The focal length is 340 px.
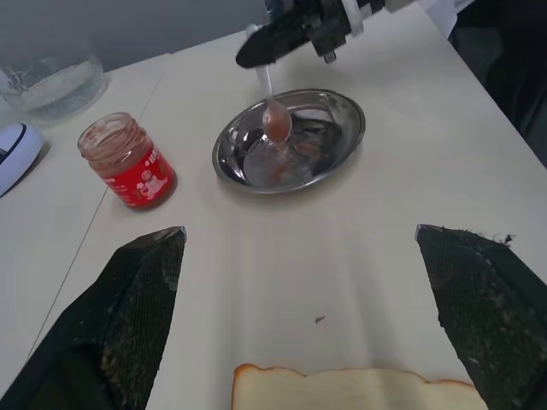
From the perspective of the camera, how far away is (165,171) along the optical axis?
0.327 m

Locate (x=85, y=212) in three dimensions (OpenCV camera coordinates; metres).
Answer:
(-0.209, 0.006, 0.372)

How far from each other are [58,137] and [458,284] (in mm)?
608

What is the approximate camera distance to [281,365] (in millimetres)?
204

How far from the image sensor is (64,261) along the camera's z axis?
32.8 centimetres

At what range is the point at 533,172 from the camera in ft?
0.797

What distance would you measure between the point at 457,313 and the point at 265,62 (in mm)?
278

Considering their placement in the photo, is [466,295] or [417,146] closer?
[466,295]

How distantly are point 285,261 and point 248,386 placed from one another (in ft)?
0.297

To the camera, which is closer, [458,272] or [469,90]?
[458,272]

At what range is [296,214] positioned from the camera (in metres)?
0.279

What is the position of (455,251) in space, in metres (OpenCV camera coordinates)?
(0.044, 0.011, 0.080)

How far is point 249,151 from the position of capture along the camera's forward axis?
0.338 meters

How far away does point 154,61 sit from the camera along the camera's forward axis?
24.61 inches

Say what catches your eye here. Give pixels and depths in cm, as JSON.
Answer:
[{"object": "red-streaked dish", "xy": [342, 145], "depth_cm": 30.1}, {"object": "spoon", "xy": [272, 106], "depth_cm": 32.2}]

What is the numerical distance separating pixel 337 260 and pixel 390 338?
2.52 inches

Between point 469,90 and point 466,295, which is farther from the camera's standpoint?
point 469,90

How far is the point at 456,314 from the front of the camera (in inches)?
3.14
